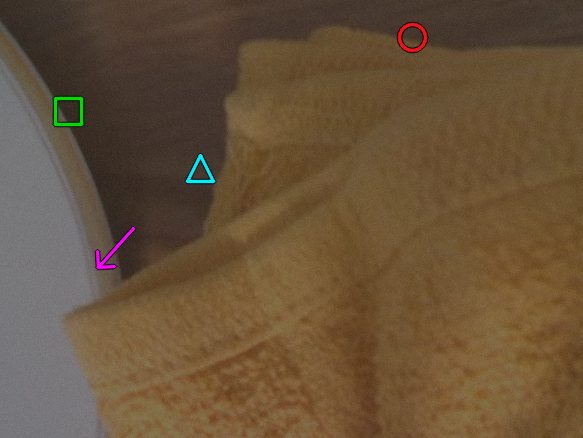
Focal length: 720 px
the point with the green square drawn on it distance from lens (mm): 175
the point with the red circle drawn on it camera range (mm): 150
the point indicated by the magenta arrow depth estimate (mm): 159
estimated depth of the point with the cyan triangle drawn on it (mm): 167
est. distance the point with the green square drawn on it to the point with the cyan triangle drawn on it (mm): 37
